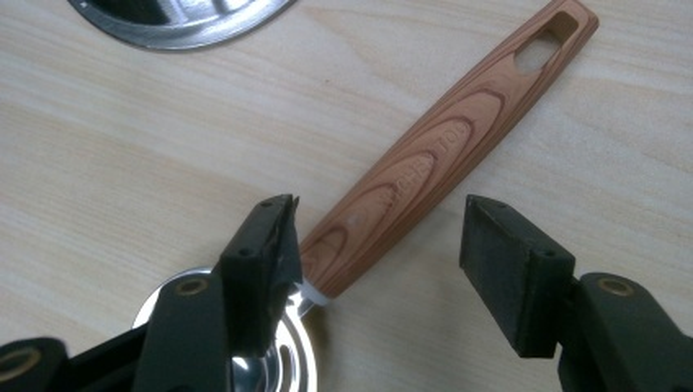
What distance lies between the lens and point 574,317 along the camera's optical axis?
0.219 feet

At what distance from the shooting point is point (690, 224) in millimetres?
114

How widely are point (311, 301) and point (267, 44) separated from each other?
9.8cm

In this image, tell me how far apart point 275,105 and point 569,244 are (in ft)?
0.385

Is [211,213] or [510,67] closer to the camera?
[510,67]

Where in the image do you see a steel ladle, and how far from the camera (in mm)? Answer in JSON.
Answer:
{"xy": [393, 188], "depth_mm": 118}

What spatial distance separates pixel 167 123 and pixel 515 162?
13.6 cm

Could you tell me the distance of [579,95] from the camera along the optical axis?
11.9 cm

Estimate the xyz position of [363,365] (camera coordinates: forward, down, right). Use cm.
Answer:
(13.5, 6.5, 0.7)

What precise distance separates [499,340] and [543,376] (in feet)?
0.062

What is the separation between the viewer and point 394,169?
0.119m

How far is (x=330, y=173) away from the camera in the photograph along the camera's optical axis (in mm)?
135

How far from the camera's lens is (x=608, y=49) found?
117mm

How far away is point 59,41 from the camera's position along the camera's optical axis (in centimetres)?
15.4

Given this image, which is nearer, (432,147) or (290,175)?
(432,147)

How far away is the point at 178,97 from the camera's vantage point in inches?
5.71

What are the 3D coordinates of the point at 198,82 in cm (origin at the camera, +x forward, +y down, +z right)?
(14.3, -4.6, -6.0)
